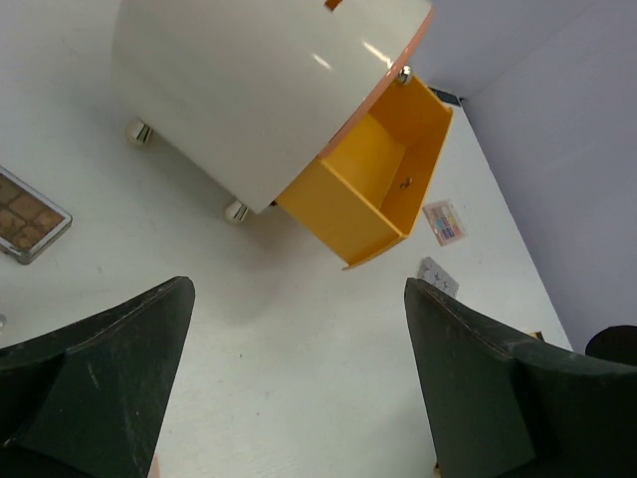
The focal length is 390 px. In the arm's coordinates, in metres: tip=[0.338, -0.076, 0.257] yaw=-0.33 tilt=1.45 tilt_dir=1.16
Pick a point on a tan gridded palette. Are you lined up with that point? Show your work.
Tan gridded palette: pixel (32, 221)
Going straight down, the gripper lands at: (149, 386)
Gap right in the picture ~ -0.121 m
Gap up in the picture ~ 0.113 m
Picture right, in the arm's axes = (cos(yaw), sin(yaw)) = (cos(-0.33), sin(-0.33)) = (0.946, -0.324)
Picture up, in the arm's axes = (-sin(yaw), cos(yaw)) = (0.324, 0.946)
Move = gap right * picture right + gap up * picture up = -0.121 * (0.946, -0.324) + 0.113 * (0.324, 0.946) = (-0.078, 0.146) m
Goal = tip + move = (0.338, -0.076) + (-0.078, 0.146) = (0.260, 0.070) m
Length of the move = sqrt((-0.078)**2 + 0.146**2) = 0.166 m
Lined up (within 0.02 m)? 0.166 >= 0.02, so no
